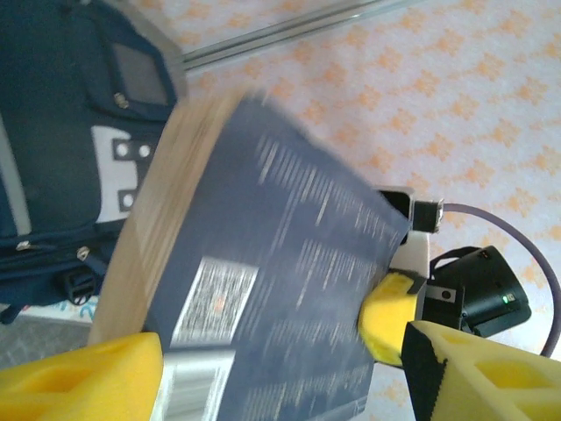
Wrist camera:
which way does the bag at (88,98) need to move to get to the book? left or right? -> right
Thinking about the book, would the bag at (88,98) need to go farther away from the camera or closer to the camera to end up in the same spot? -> closer
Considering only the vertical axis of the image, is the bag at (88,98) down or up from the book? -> up
